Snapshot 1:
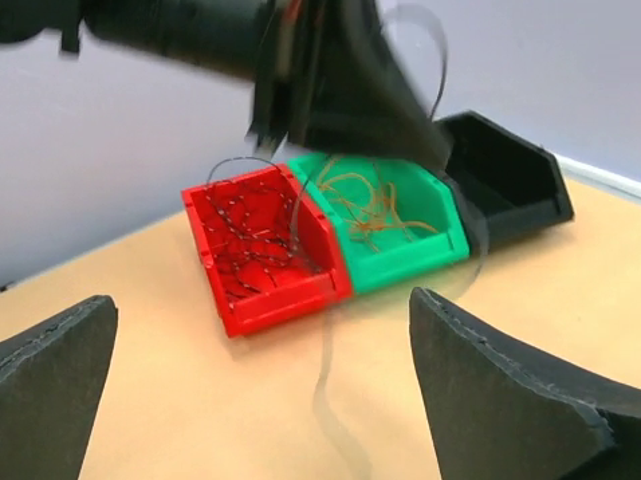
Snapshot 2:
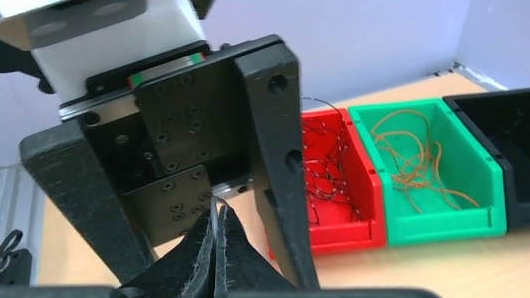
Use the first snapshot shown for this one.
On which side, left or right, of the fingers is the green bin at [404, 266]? right
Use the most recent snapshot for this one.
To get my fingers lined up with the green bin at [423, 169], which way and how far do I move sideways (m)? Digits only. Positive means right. 0.250
